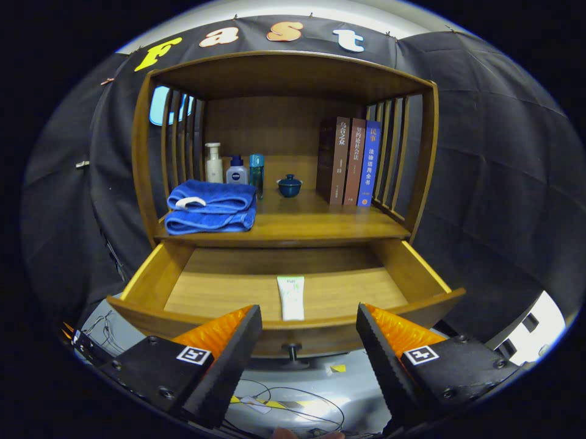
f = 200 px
How much distance separates the camera from the countertop at column 312, row 222 in cm? Roughly 40.4 cm
Find the depth of the drawer at column 155, row 278. Give it in cm. Roughly 27.7 cm
Need depth of the single tube at column 292, row 297 from the camera. Give it in cm. Roughly 32.9 cm
